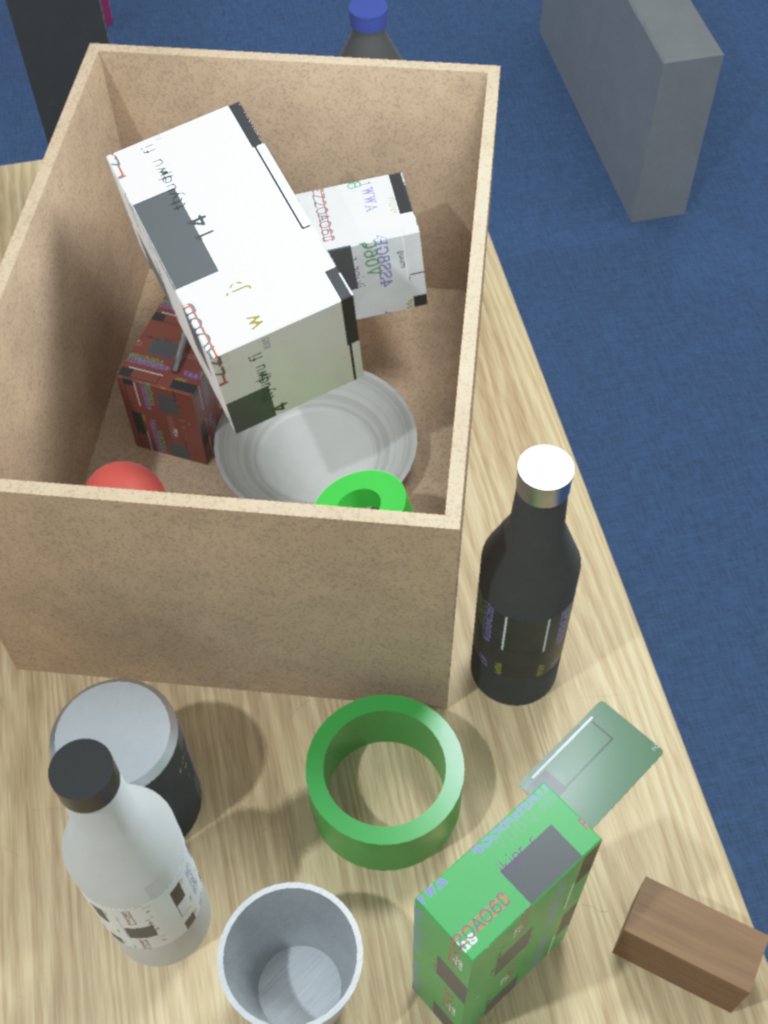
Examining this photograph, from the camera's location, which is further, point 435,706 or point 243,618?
point 435,706

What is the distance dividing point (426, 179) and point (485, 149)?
0.452 ft

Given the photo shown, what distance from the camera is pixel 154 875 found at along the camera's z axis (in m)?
0.622

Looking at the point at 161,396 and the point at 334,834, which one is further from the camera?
the point at 161,396

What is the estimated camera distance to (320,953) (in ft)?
2.400

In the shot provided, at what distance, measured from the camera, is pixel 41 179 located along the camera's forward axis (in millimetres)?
807

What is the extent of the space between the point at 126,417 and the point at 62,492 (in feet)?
1.039

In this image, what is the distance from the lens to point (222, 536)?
67.6cm

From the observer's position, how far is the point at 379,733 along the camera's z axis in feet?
2.629

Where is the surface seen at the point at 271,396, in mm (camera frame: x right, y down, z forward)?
(-71, -73, 768)

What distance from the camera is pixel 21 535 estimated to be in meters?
0.698

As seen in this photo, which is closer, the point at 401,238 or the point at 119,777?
the point at 119,777

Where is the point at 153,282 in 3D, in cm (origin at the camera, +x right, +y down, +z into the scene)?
(-20.0, -19.9, 105.5)

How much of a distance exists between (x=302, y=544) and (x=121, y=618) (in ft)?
0.529

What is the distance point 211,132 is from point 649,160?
158.3cm

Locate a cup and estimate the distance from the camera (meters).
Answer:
(290, 956), 0.731 meters

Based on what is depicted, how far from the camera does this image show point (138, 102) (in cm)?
92.0

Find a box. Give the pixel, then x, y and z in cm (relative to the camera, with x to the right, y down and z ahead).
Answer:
(500,907), at (5.5, 18.7, 57.6)

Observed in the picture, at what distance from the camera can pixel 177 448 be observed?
936 mm
